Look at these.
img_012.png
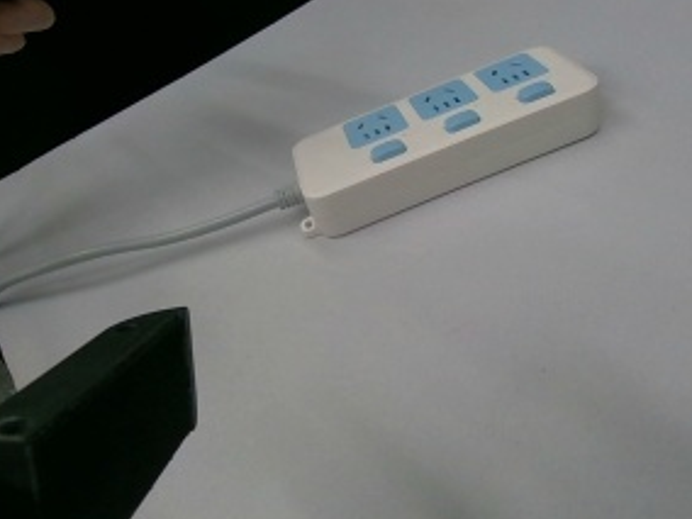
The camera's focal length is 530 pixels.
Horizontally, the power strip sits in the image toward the right.
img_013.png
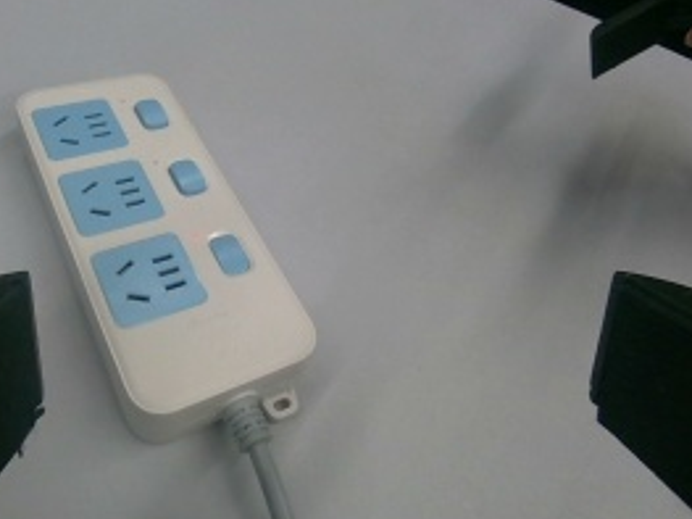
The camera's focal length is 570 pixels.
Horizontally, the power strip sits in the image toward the left.
